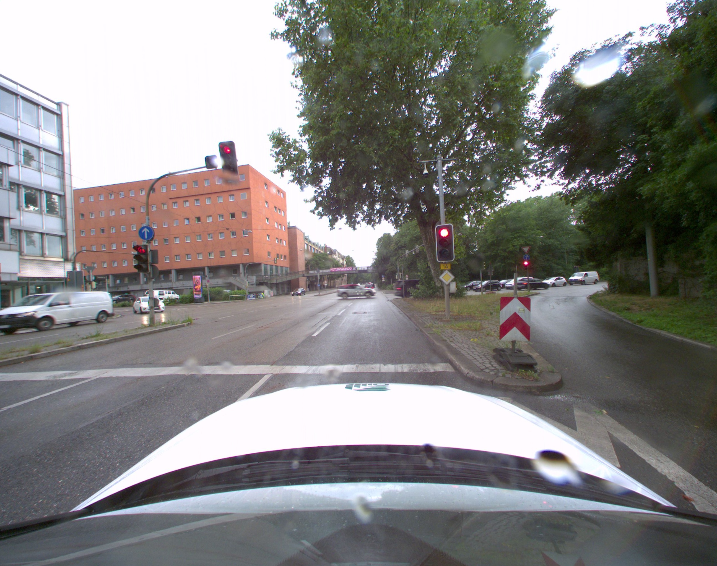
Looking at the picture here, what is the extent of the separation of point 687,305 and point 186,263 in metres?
70.8

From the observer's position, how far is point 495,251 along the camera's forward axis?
182 feet

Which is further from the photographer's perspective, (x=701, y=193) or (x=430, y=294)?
(x=430, y=294)

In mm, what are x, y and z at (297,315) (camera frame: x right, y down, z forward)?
(-3473, 1777, 14080)

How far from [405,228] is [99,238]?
7088cm

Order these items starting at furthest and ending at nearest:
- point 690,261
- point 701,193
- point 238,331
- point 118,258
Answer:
point 118,258, point 690,261, point 238,331, point 701,193

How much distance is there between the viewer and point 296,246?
258 ft

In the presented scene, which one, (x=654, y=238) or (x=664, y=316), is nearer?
(x=664, y=316)

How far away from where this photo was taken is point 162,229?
5998 centimetres

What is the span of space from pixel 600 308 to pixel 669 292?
573 cm

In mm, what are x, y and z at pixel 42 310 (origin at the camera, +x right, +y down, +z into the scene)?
(-16025, 1427, 13391)

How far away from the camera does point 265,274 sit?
56.3 metres

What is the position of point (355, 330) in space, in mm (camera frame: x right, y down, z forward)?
(-269, 1610, 8877)

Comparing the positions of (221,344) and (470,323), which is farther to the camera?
(470,323)

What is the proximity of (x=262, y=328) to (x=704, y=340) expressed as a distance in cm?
1280

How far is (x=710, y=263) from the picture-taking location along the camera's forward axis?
967 centimetres

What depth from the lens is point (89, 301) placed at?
1573cm

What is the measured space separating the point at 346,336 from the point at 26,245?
29.2 m

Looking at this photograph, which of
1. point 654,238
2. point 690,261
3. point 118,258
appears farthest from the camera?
point 118,258

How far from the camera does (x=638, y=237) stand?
19044 millimetres

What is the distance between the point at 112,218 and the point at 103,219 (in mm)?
2369

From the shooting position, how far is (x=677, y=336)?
747 centimetres

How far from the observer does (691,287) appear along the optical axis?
13.7 metres
